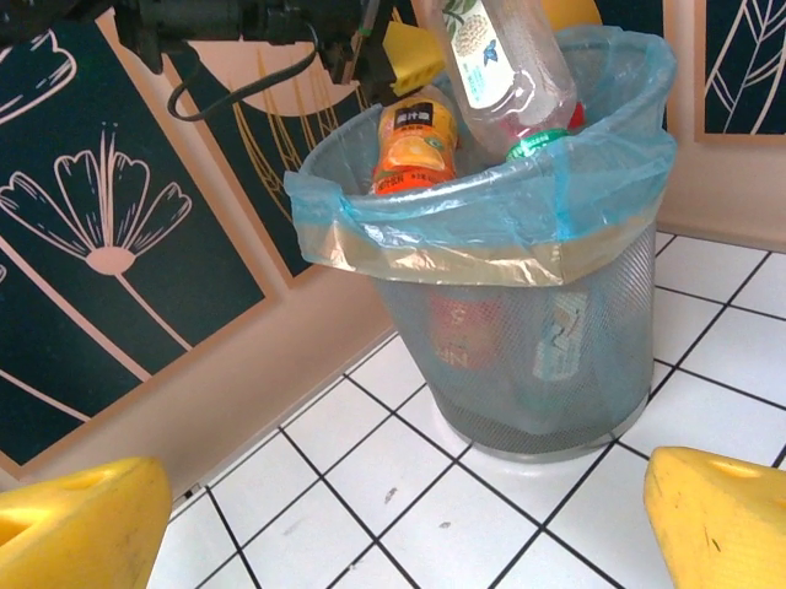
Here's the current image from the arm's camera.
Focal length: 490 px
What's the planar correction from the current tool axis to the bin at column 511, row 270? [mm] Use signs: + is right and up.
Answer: [+63, -33]
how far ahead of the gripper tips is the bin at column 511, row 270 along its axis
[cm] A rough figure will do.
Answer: 18
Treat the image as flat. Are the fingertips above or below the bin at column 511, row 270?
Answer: below
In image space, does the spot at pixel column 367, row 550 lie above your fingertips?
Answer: no
